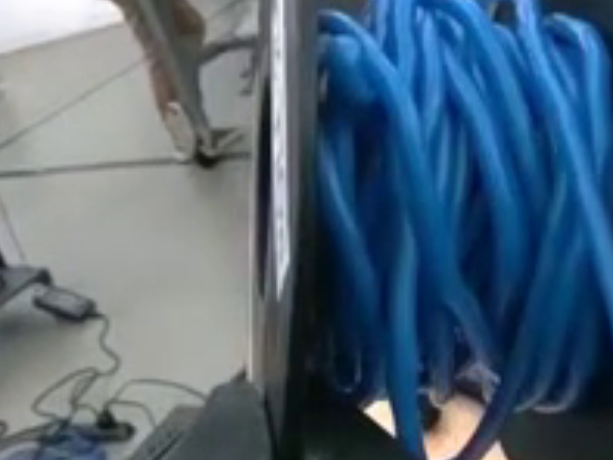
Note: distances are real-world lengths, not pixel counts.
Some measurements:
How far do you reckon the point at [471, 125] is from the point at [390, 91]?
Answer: 1.1 centimetres.
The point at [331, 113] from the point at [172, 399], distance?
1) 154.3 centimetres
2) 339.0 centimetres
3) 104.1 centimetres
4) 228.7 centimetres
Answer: 4)
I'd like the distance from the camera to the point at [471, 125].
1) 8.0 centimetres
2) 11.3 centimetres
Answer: 2)
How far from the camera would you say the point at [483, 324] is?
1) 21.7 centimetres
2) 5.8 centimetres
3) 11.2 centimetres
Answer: 3)
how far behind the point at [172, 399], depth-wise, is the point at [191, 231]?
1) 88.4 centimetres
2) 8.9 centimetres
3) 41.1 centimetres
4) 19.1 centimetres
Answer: 1)
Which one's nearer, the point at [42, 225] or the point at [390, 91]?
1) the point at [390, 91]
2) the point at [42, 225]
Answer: 1)
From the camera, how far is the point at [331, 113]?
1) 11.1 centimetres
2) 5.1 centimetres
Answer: 1)
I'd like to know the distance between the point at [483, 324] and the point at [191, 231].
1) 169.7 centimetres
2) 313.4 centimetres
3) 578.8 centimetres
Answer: 2)
